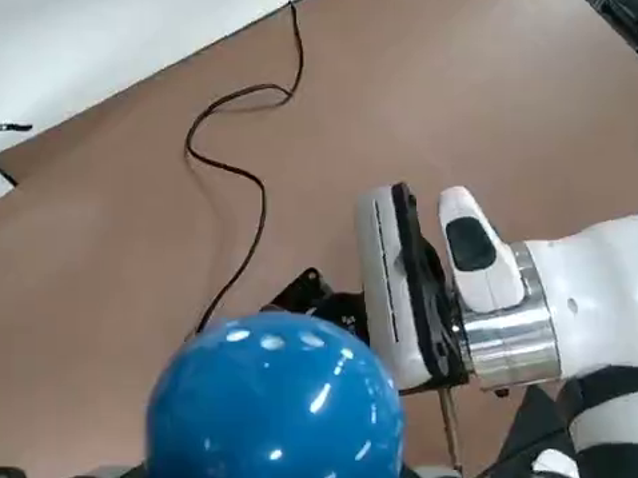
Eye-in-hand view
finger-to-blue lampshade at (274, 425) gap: 6 centimetres.
